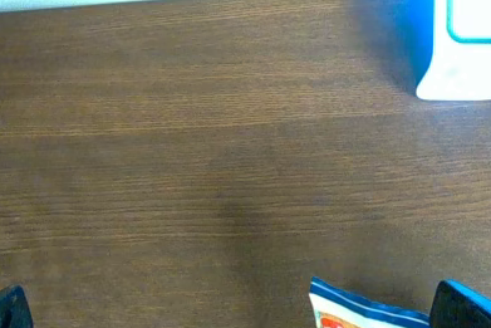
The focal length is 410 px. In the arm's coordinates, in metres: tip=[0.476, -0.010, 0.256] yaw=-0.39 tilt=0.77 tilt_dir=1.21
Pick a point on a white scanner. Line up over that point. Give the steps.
White scanner: at (484, 16)
Going straight down, the gripper lands at: (240, 298)
Offset right in the picture ≈ 0.202 m
Offset up in the picture ≈ 0.226 m
Picture right, in the arm's axes = (cos(yaw), sin(yaw)) = (cos(-0.39), sin(-0.39)) = (0.925, -0.380)
Picture up, in the arm's axes = (-sin(yaw), cos(yaw)) = (0.380, 0.925)
Move = offset right × picture right + offset up × picture up = 0.202 × (0.925, -0.380) + 0.226 × (0.380, 0.925) = (0.273, 0.132) m
New position = tip + move = (0.476, -0.010) + (0.273, 0.132) = (0.749, 0.122) m
Distance to move = √(0.273² + 0.132²) = 0.303 m
Lined up to begin with (within 0.02 m)? 0.303 ≥ 0.02, so no
